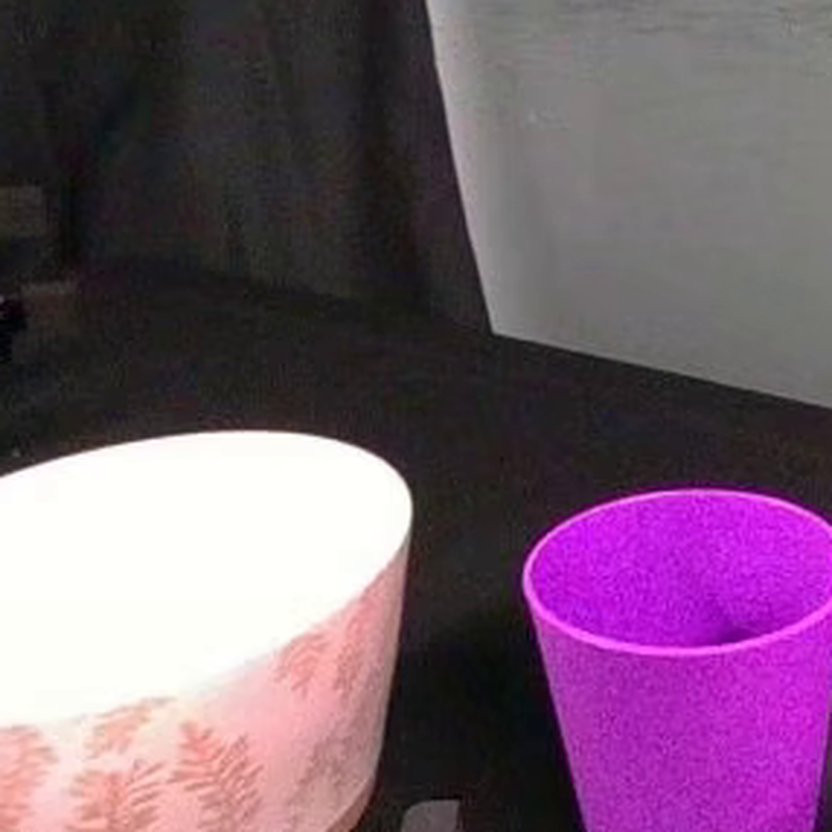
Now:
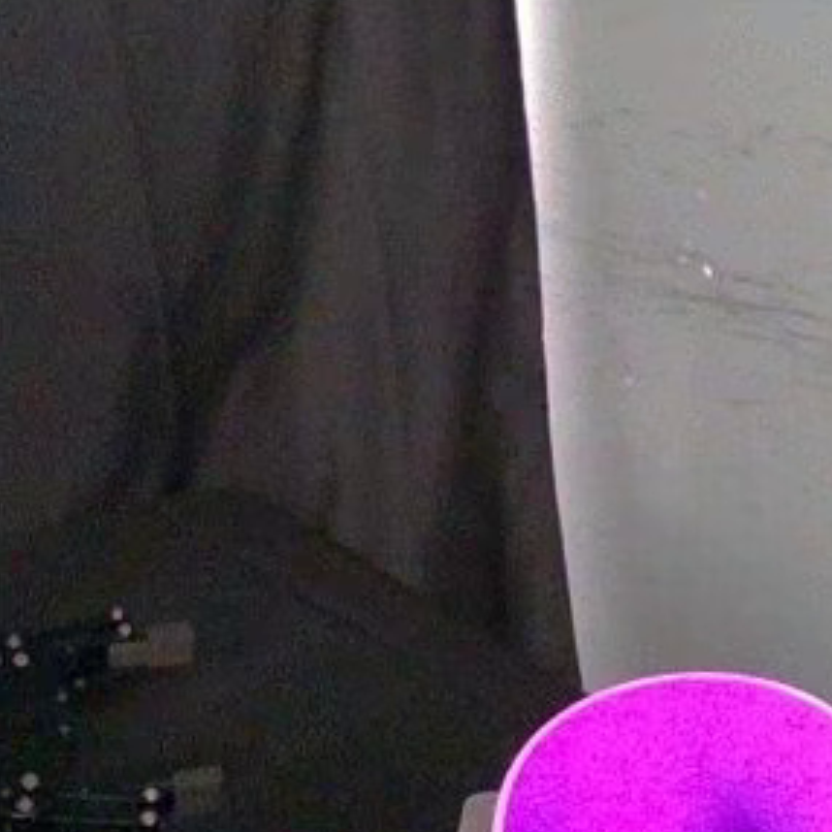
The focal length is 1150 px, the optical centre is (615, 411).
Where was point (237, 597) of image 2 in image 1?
[132, 318]
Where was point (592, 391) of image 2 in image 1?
[496, 140]
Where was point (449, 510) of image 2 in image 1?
[362, 275]
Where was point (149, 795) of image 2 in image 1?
out of view
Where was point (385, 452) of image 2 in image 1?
[288, 219]
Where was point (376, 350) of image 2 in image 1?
[266, 109]
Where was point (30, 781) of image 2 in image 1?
out of view
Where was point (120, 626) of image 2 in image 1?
out of view
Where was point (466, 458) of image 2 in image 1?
[373, 214]
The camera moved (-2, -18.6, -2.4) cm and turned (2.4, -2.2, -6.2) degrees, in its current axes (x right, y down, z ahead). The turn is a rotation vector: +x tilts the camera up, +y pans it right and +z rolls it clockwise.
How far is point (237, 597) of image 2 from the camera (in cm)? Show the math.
In image 1: (132, 318)
Lens distortion: small
Corrected for the turn = (132, 318) rotated by (-2.4, 2.2, 6.2) degrees = (195, 319)
Shift in y = 319 - 597 = -278 px
Pixels from centre = 319 - 411 = -92 px
Depth = (focal length * move down - pixels from centre * move ahead) / shift = (1150 * (-18.6) - (-92) * (-2.4)) / (-278) = (-21390 - 220.8) / (-278) = -21610.8 / (-278) = 77.7 cm
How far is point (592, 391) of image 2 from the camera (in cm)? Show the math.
In image 1: (496, 140)
Lens distortion: small
Corrected for the turn = (496, 140) rotated by (-2.4, 2.2, 6.2) degrees = (568, 182)
Shift in y = 182 - 391 = -209 px
Pixels from centre = 182 - 411 = -229 px
Depth = (focal length * move down - pixels from centre * move ahead) / shift = (1150 * (-18.6) - (-229) * (-2.4)) / (-209) = (-21390 - 549.6) / (-209) = -21939.6 / (-209) = 105.0 cm
